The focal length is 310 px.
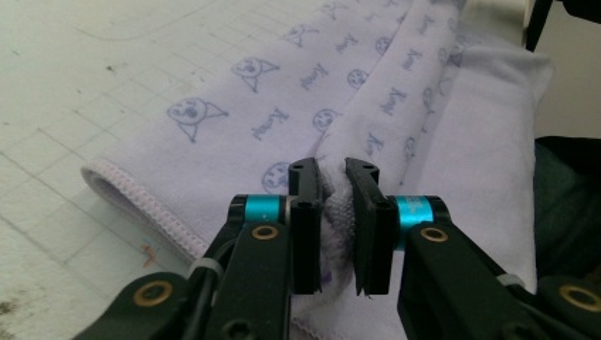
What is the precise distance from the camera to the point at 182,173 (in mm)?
128

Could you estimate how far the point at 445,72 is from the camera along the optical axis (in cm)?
26.0

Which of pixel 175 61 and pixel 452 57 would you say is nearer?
pixel 175 61

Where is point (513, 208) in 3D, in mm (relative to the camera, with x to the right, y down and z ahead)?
(130, 24, 184)

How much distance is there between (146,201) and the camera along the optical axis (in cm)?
10.5

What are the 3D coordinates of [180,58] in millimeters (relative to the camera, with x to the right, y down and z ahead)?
(-86, -81, 223)

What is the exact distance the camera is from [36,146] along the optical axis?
15.6 centimetres

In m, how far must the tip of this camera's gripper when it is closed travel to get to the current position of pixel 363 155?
0.046

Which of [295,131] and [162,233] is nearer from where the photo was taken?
[162,233]

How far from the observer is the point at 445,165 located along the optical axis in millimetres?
200

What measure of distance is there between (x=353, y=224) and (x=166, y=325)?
63mm

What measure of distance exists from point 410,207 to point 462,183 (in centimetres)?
13.4

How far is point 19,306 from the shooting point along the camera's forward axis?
11.2 centimetres

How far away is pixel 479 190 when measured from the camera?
192 mm

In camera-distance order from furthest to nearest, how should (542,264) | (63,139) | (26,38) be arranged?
(542,264) → (26,38) → (63,139)

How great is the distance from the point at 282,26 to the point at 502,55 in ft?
0.660

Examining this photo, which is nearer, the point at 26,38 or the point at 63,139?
the point at 63,139

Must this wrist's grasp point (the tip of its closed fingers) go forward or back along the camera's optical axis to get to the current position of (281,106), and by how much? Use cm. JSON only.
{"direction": "forward", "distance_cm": 6.8}

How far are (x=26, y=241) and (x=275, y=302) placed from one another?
134 millimetres

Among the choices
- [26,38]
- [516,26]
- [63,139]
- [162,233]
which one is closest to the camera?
[162,233]

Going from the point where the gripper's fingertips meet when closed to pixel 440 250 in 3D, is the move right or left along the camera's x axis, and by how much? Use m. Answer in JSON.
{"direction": "right", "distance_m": 0.019}

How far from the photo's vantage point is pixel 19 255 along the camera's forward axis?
12.3 cm

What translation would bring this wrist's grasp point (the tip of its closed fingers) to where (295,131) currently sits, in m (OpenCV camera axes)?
(-0.013, -0.028, 0.062)

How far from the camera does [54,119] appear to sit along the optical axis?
16.8 cm

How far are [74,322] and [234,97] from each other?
0.124m

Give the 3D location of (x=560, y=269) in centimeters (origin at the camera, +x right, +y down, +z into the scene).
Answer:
(25.7, 9.9, 30.0)

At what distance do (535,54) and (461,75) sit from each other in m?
0.090
